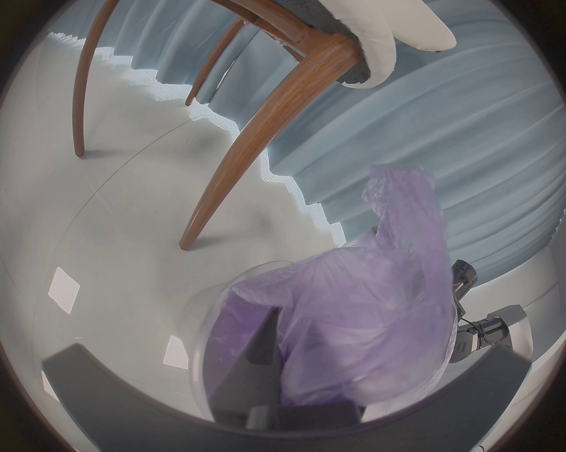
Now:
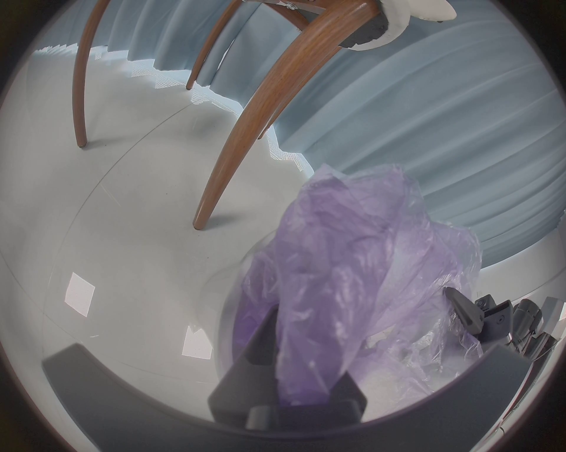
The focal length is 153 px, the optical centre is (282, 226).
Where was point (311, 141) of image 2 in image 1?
[302, 166]
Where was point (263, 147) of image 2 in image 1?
[255, 169]
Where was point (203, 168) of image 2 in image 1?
[194, 188]
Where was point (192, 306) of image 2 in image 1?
[174, 321]
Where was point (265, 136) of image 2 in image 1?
[259, 158]
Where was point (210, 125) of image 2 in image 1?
[205, 144]
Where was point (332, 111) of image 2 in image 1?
[323, 139]
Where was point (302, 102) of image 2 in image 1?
[296, 127]
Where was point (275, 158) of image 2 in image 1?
[265, 180]
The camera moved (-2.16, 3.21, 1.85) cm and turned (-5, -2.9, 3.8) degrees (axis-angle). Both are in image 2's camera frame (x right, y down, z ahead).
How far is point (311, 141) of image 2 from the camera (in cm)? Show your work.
Same point in image 1: (302, 166)
Lens distortion: too large to triangulate
Estimated depth ≈ 58.1 cm
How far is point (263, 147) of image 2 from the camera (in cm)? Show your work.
Same point in image 1: (255, 169)
Lens distortion: too large to triangulate
Estimated depth ≈ 54.7 cm
